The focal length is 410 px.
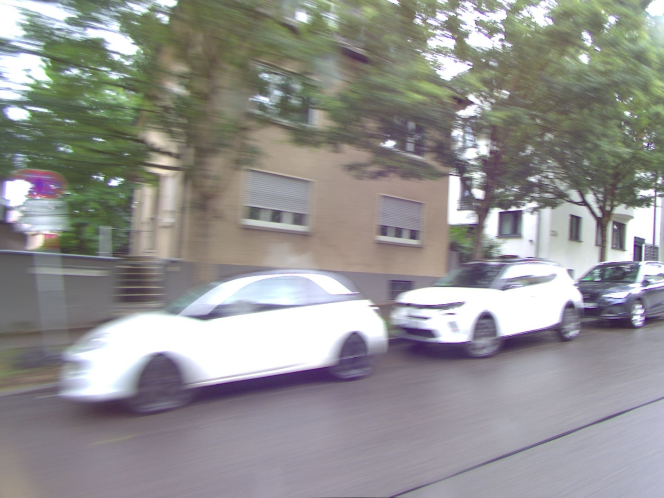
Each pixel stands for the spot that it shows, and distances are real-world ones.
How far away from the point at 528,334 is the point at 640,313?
5356mm

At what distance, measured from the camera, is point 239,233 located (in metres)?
11.2

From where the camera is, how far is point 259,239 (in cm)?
1146

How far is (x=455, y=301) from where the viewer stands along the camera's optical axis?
6.52m

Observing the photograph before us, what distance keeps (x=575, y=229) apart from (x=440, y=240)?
9.55m

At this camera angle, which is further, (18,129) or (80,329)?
(80,329)

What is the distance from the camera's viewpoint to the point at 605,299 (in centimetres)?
897

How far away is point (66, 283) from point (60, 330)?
3.74 ft

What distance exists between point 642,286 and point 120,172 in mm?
12111

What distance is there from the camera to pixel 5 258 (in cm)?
888

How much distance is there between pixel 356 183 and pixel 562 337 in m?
7.53

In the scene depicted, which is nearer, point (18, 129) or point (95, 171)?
point (18, 129)

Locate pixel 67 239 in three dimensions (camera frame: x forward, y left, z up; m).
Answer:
(21.07, 12.96, 0.43)

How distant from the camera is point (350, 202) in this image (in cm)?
1294

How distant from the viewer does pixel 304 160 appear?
12139mm

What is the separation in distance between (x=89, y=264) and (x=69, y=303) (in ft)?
2.98

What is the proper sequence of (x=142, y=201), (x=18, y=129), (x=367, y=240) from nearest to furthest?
(x=18, y=129) → (x=367, y=240) → (x=142, y=201)

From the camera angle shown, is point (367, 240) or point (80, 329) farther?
point (367, 240)

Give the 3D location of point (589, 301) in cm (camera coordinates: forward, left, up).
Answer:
(929, -609, -118)

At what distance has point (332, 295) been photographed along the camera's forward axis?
544 centimetres

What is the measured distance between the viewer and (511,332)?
23.2ft

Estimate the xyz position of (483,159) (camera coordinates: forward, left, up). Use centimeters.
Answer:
(1081, -410, 233)

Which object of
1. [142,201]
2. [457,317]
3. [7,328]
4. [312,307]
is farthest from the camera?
[142,201]
